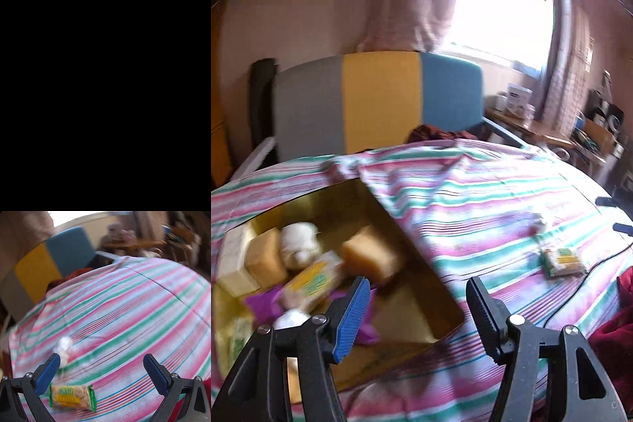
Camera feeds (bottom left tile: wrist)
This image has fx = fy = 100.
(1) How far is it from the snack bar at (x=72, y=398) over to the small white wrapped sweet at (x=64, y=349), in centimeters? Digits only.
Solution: 10.3
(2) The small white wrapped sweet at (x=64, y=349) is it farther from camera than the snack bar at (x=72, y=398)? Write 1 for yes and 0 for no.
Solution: 1
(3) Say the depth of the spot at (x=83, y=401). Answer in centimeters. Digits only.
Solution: 12.3
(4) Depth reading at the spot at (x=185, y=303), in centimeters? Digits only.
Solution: 21.4
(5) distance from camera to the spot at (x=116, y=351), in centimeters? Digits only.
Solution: 19.4
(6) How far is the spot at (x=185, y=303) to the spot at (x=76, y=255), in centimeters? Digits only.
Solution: 85.4
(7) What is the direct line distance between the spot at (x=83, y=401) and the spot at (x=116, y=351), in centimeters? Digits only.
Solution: 11.9
